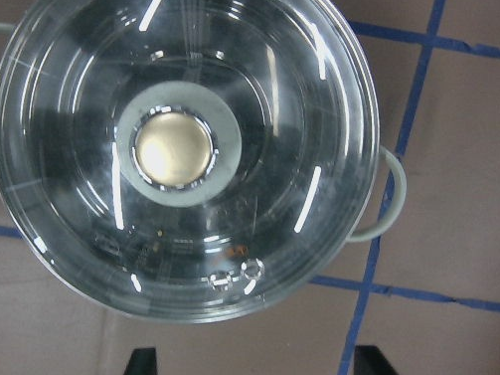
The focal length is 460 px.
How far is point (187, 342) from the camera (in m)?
0.455
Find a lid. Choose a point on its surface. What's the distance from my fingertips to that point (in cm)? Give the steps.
Where the fingertips would meet: at (253, 367), depth ≈ 16.0 cm
Lid: at (287, 111), depth ≈ 30.8 cm
Ahead = object depth - fingertip depth = 30.8 - 16.0 = 14.8 cm
Right of the fingertips ≈ 3.3 cm
Down from the fingertips ≈ -11.7 cm
Straight-line distance = √(ahead² + right² + down²) = √(14.8² + 3.3² + (-11.7)²) = 19.2 cm
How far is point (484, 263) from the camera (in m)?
0.443
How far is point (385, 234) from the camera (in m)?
0.438
